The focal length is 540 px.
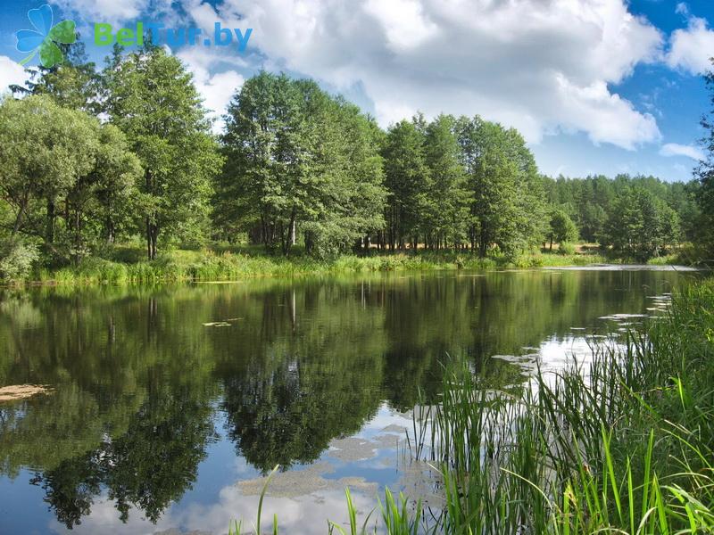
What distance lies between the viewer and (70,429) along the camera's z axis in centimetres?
770

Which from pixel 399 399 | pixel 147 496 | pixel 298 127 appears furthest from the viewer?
pixel 298 127

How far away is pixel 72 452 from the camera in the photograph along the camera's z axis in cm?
684

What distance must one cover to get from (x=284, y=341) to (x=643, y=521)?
12.4m

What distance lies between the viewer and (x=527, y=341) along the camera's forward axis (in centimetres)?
1428

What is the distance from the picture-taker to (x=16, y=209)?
3266cm

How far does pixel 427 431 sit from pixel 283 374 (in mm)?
4029

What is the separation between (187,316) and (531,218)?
51.9 m

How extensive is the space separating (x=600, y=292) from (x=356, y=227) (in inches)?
888

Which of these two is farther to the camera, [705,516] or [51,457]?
[51,457]

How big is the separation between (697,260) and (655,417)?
17.1ft

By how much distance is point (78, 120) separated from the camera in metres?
28.4

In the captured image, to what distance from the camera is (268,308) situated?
20953 millimetres

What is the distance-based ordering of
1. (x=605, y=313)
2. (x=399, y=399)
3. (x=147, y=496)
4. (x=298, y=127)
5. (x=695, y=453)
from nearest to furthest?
(x=695, y=453), (x=147, y=496), (x=399, y=399), (x=605, y=313), (x=298, y=127)

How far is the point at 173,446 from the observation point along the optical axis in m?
7.10

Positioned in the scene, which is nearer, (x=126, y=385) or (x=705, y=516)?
(x=705, y=516)

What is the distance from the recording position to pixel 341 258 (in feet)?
146

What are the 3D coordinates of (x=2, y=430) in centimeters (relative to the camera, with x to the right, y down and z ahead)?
(-501, 230, 756)

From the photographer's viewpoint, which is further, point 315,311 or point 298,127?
point 298,127

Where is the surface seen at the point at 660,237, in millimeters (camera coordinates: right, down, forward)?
(44659, -4407, 78875)

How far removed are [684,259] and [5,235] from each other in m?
33.6

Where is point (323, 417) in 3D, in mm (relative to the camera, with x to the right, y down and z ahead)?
(-519, 2334, 8305)

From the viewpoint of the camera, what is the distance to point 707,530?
109 inches
